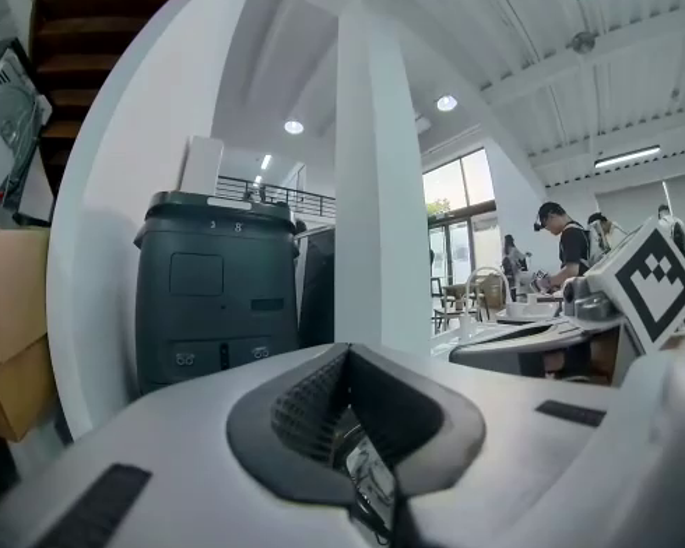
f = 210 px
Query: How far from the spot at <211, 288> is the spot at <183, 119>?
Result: approx. 4.7 feet
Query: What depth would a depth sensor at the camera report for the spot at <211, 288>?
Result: approx. 1.9 feet
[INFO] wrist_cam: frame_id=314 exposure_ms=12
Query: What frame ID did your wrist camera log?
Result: The logged frame ID is 314.
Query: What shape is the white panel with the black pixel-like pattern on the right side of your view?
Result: Square, tilted at an angle
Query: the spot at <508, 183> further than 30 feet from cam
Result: nope
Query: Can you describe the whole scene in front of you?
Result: A grey and black gripper fills the bottom of the view, inside a bright room with white walls and a high white ceiling. A large dark bin-like container stands to the left of a white pillar, with cardboard at the far left edge. On the right, several people, one in a dark cap, are near a work surface, with tall windows behind them.
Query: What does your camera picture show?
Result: It shows a gripper in a bright white indoor space with a large dark container on the left and people working on the right.
